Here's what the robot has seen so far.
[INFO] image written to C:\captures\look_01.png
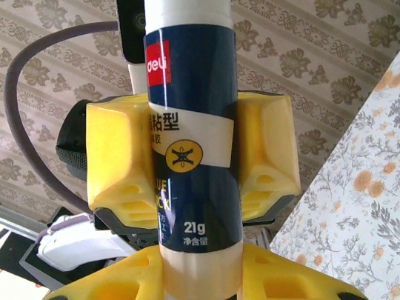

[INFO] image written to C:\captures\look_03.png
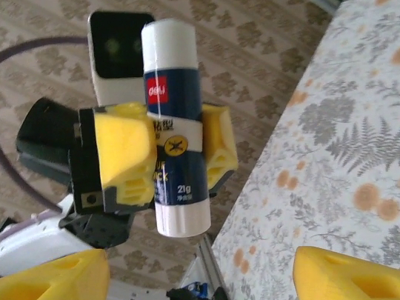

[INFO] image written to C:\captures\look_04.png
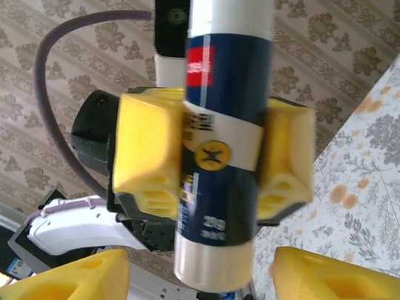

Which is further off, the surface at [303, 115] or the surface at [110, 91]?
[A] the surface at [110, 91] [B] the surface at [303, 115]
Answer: A
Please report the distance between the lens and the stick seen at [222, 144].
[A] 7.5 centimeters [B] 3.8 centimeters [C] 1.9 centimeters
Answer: A
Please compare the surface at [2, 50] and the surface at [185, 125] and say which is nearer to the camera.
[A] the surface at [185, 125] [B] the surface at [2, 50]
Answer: A
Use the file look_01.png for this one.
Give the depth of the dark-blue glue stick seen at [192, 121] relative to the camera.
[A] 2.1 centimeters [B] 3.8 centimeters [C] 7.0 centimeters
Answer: C
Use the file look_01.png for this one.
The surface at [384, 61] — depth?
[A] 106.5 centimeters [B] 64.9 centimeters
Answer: B
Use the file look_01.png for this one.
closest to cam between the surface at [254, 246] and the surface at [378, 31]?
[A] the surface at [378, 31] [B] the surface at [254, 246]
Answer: B
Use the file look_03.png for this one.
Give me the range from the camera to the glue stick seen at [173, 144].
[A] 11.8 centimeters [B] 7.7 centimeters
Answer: A
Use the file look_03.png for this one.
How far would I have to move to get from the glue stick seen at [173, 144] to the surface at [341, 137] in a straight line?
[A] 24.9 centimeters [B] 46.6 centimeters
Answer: B
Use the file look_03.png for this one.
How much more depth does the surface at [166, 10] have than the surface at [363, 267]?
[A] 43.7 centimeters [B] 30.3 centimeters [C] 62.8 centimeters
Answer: C
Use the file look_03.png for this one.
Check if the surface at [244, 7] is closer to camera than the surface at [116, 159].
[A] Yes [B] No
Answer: B
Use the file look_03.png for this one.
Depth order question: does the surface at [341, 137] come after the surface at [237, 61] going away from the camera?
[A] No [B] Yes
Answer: A
